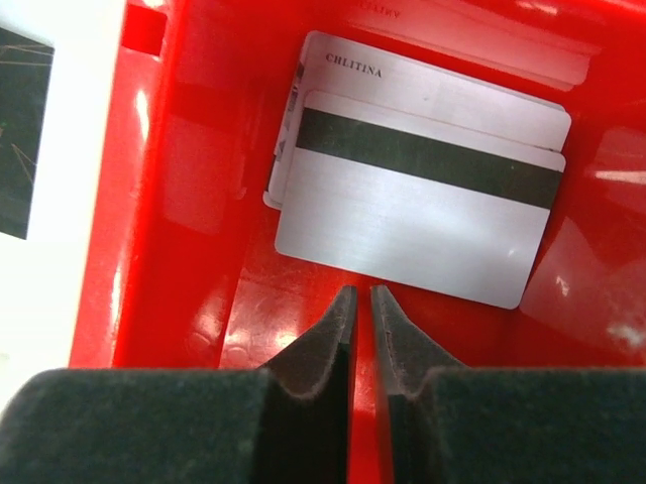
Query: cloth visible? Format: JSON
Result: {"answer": false}
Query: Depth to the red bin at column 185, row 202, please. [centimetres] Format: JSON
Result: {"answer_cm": 10.7}
